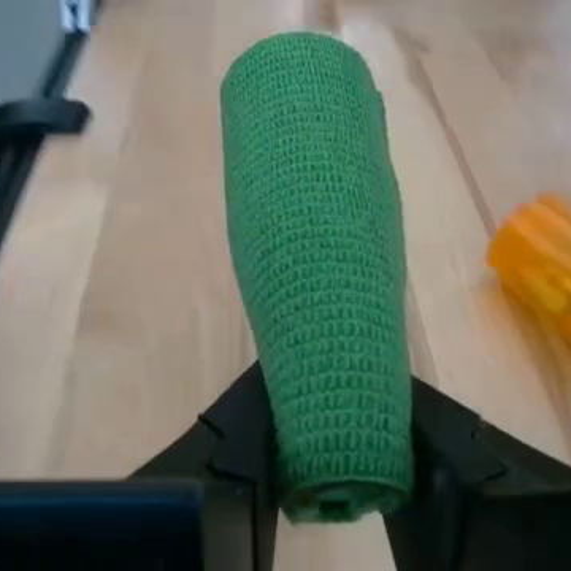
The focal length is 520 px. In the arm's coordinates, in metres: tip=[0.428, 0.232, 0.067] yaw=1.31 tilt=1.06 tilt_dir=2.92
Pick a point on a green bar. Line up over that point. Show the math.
Green bar: at (319, 252)
Going straight down, the gripper lands at: (319, 375)
Offset right in the picture ≈ 0.000 m
Offset up in the picture ≈ 0.003 m
Picture right, in the arm's axes = (cos(yaw), sin(yaw)) = (cos(1.31), sin(1.31)) = (0.258, 0.966)
Picture up, in the arm's axes = (-sin(yaw), cos(yaw)) = (-0.966, 0.258)
Move = offset right × picture right + offset up × picture up = 0.000 × (0.258, 0.966) + 0.003 × (-0.966, 0.258) = (-0.003, 0.001) m
Target = tip + move = (0.428, 0.232) + (-0.003, 0.001) = (0.425, 0.233) m
Distance to move = √((-0.003)² + 0.001²) = 0.003 m
Lined up already (within 0.02 m)? 0.003 < 0.02, so yes
